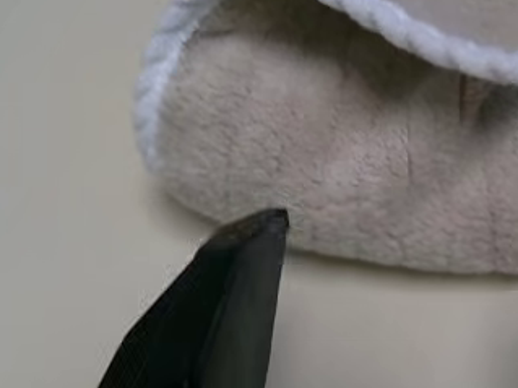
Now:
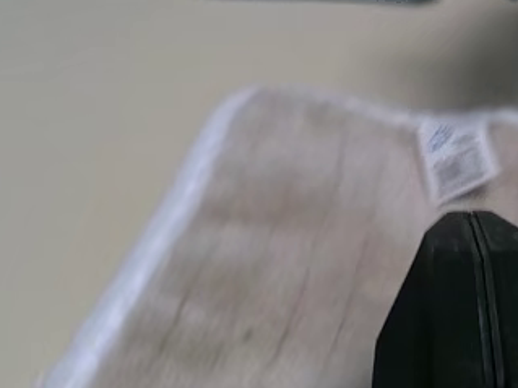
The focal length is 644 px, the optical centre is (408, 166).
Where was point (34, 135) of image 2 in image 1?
out of view
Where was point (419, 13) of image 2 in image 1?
out of view
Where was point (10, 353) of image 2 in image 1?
[123, 77]
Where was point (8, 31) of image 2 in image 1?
out of view
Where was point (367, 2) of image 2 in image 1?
out of view
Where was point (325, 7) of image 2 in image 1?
out of view
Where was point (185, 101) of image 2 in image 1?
out of view
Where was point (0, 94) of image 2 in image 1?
out of view
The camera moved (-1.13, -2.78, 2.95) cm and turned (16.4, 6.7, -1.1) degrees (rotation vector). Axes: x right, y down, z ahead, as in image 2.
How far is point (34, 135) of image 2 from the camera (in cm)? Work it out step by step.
Same point in image 1: out of view, so can't triangulate
Depth by eye ≈ 29.5 cm
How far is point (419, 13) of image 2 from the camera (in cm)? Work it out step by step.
Same point in image 1: out of view, so can't triangulate
Depth by eye ≈ 40.1 cm
